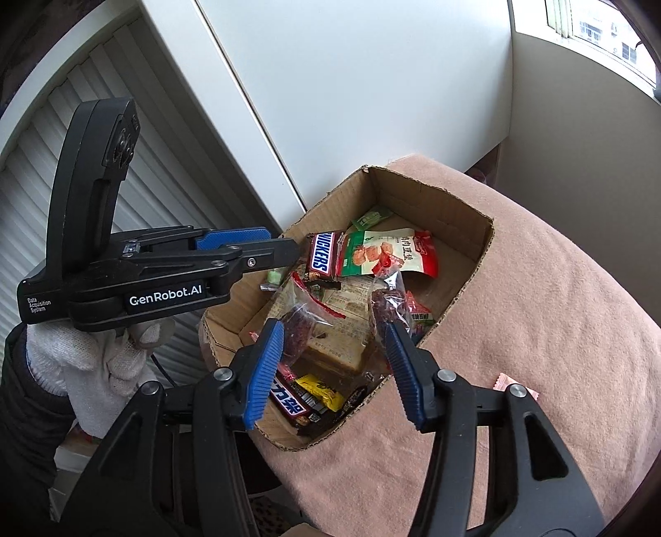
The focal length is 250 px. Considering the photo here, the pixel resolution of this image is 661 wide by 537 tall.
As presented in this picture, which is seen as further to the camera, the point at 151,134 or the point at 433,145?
the point at 433,145

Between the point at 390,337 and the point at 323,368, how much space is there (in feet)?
0.451

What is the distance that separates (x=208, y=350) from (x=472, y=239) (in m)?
0.324

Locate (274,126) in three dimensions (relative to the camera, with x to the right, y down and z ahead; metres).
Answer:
(-0.058, -0.136, 0.228)

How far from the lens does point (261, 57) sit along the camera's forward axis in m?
0.172

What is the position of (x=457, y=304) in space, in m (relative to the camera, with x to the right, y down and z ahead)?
(0.122, 0.042, 0.224)

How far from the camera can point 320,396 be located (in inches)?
7.58

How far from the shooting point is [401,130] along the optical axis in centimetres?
32.6

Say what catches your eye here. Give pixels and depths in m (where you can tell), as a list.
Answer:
- lettered bar [291, 403]: 0.199 m
- yellow packet [318, 386]: 0.202 m
- box [470, 269]
- pink packet [501, 381]: 0.169 m

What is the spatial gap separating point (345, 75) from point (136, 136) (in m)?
0.220

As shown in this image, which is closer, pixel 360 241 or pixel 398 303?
pixel 398 303

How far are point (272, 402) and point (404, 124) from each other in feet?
1.265

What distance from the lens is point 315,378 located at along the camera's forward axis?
21.2 cm

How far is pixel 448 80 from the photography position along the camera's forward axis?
1.001ft

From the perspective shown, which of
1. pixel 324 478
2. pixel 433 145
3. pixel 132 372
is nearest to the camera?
pixel 132 372

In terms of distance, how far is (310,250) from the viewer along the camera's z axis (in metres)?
0.240

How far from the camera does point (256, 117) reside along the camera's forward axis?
8.38 inches

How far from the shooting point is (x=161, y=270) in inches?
3.73
